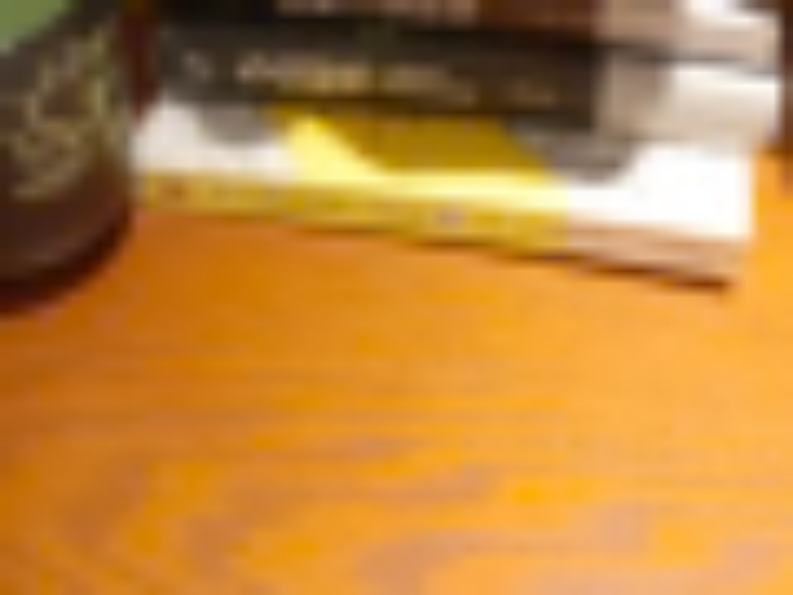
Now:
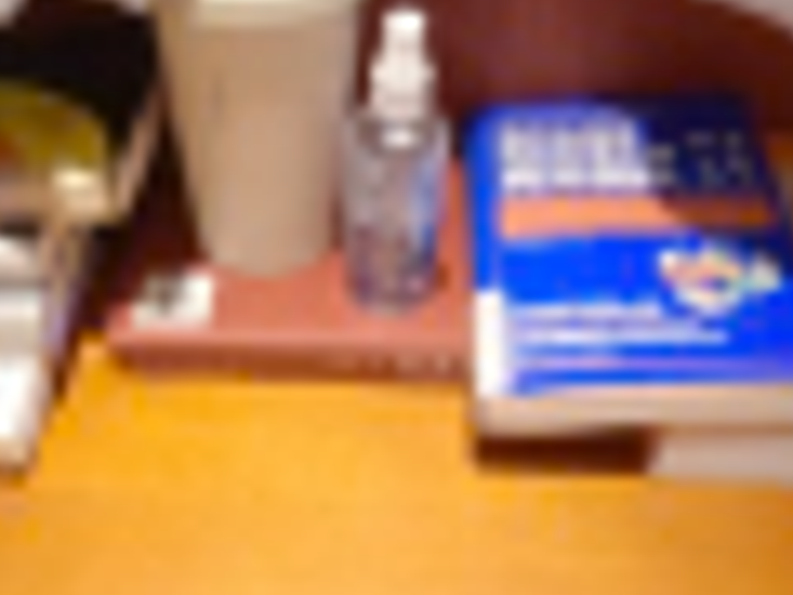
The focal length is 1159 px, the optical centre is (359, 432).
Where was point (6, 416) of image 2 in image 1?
[731, 213]
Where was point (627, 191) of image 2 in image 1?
out of view
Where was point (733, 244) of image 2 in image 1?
out of view
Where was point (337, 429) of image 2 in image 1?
out of view
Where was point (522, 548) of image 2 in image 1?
out of view
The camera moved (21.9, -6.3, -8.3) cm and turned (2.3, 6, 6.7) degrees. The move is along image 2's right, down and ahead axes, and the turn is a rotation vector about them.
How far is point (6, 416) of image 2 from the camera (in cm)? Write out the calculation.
Same point in image 1: (731, 213)
Lens distortion: too large to triangulate
Depth ≈ 46.1 cm
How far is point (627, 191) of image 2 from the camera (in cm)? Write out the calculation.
Same point in image 1: out of view, so can't triangulate
Depth ≈ 52.0 cm
